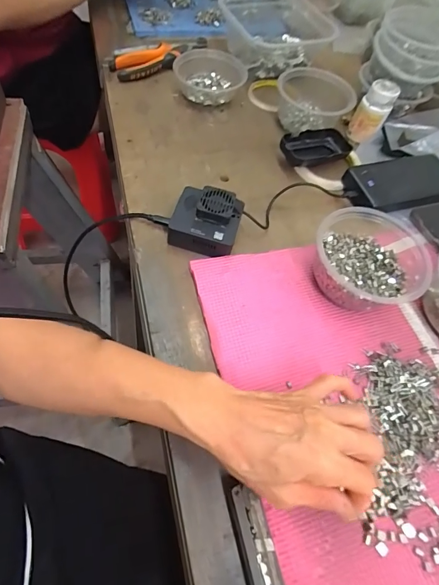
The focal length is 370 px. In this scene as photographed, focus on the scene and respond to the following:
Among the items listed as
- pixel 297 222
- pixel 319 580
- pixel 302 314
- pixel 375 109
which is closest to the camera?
pixel 319 580

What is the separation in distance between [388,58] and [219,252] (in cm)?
40.6

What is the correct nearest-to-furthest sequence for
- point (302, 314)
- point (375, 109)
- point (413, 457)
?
point (413, 457) → point (302, 314) → point (375, 109)

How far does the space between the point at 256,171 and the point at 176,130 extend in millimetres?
134

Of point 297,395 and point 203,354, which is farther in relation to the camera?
point 203,354

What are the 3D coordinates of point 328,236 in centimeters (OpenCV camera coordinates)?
(12.1, -6.5, 42.4)

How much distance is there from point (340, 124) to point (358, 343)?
0.385 metres

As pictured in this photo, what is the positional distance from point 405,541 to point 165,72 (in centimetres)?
66.3

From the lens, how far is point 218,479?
1.091ft

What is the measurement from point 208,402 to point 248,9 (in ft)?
2.418

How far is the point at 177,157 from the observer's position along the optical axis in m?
0.506

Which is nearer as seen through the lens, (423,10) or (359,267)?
(359,267)

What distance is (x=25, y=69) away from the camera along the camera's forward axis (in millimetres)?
751

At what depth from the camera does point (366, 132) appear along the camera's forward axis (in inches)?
22.31

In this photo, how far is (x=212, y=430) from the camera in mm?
272

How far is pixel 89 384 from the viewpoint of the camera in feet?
0.931

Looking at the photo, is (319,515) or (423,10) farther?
(423,10)

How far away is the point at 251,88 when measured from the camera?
610 millimetres

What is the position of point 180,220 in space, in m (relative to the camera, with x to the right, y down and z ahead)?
(-0.046, -0.084, 0.422)

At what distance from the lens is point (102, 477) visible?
502mm

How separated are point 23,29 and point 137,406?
742 mm

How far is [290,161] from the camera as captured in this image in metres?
0.509

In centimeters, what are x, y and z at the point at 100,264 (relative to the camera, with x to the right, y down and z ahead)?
(-33.5, -8.2, 101.0)
